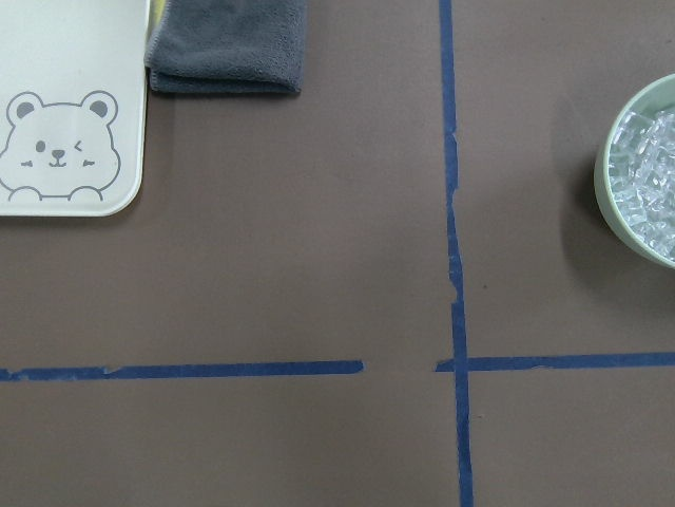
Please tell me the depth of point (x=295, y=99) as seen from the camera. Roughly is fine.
39 cm, roughly.
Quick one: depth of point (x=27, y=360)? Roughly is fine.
Roughly 38 cm.
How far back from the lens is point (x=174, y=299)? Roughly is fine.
38 cm, roughly.
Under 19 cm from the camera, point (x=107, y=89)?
No
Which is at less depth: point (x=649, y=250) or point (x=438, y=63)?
Point (x=649, y=250) is nearer the lens.
